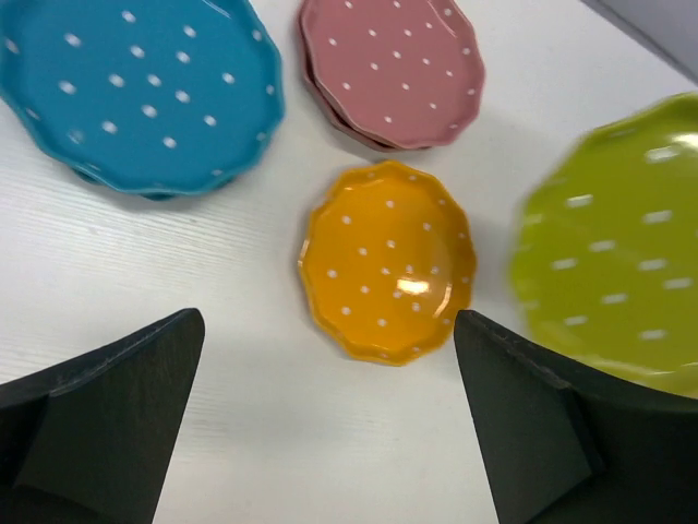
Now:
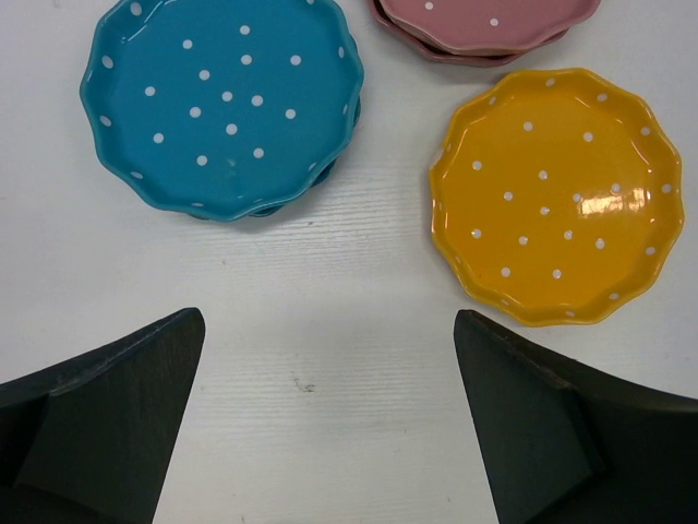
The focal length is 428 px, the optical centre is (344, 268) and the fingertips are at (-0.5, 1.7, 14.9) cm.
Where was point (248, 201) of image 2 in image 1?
[146, 181]
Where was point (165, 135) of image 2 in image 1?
[75, 88]
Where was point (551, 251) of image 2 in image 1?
[382, 304]
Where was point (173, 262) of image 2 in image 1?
[34, 214]
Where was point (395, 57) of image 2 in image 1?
[307, 112]
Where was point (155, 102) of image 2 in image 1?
[75, 52]
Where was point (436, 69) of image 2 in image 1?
[336, 135]
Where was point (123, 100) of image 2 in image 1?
[39, 36]
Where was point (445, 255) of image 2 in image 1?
[304, 284]
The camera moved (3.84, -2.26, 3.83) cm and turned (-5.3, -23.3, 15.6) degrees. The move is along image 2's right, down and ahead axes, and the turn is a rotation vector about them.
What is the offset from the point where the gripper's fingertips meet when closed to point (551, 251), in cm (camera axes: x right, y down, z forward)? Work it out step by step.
Same point in image 1: (382, 304)
Lens distortion: small, but there's too little parallax to triangulate reliably
Depth: about 32.8 cm
Right of the camera = (x - centre x) * depth / focal length = (551 - 344) * 32.8 / 428 = 15.9 cm
Down from the camera = (y - centre y) * depth / focal length = (251 - 268) * 32.8 / 428 = -1.3 cm
From the fingertips = (right, down, depth) - fingertips = (15.9, -1.3, 32.8) - (-0.5, 1.7, 14.9) = (16.4, -3.0, 17.9) cm
Between the fingers? no
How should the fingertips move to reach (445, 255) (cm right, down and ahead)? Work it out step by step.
Same point in image 1: (304, 284)
Lens distortion: small
Corrected for the turn = (304, 284) rotated by (5.3, 23.3, -15.6) degrees = (481, 230)
Shift in x = 481 - 445 = 36 px
Pixels from centre = 481 - 344 = 137 px
Depth = (focal length * move right - pixels from centre * move ahead) / shift = (428 * 3.84 - 137 * 3.83) / 36 = (1643.52 - 524.71) / 36 = 1118.81 / 36 = 31.1 cm
Right of the camera = (x - centre x) * depth / focal length = (445 - 344) * 31.1 / 428 = 7.3 cm
Down from the camera = (y - centre y) * depth / focal length = (255 - 268) * 31.1 / 428 = -0.9 cm
From the fingertips = (right, down, depth) - fingertips = (7.3, -0.9, 31.1) - (-0.5, 1.7, 14.9) = (7.8, -2.6, 16.2) cm
Between the fingers? no
